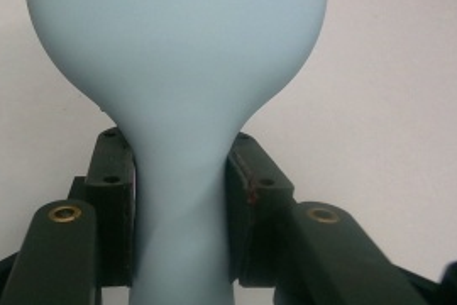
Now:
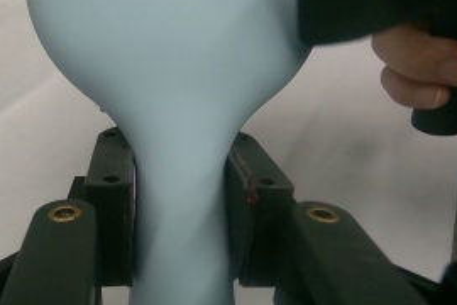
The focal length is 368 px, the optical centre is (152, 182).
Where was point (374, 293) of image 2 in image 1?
on the gripper
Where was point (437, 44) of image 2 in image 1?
out of view
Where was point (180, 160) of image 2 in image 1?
moved
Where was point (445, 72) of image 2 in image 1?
out of view
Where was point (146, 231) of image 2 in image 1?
moved
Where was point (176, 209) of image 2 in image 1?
moved
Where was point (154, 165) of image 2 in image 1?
moved
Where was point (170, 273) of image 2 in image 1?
moved
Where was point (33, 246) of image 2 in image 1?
on the gripper
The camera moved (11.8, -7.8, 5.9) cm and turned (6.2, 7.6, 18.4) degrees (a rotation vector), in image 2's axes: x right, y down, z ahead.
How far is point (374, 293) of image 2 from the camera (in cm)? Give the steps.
In image 1: it moves with the camera, so can't triangulate
Estimated depth ~ 5.6 cm
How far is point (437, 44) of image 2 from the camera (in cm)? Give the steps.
In image 1: out of view, so can't triangulate
Estimated depth ~ 14.9 cm
